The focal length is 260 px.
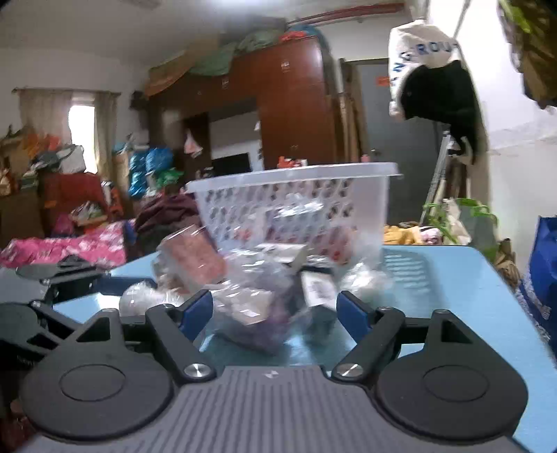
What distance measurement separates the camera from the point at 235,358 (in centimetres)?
17.5

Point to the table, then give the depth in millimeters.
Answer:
(447, 302), 200 millimeters

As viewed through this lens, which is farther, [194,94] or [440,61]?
[194,94]

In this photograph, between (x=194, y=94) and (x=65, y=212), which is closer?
(x=65, y=212)

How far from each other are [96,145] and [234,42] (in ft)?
7.958

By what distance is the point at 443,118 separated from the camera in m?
0.994

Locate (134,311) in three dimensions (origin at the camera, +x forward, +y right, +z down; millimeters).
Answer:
(161, -102, 56)

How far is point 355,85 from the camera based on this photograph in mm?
2482

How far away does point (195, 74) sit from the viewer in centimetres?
281.6

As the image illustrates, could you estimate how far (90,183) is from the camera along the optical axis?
2.628 metres

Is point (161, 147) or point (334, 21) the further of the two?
point (161, 147)

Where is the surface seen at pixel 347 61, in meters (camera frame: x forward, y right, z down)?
(2.499, 0.846, -2.016)

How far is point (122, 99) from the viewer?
3.215m

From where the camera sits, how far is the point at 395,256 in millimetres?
336

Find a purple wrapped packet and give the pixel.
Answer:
(251,314)

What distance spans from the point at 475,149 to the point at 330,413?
4.955ft

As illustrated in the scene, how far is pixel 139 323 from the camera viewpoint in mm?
79

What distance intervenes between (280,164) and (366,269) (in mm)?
2485

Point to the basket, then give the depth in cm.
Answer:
[296,202], 28.4 cm

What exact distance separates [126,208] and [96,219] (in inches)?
32.77
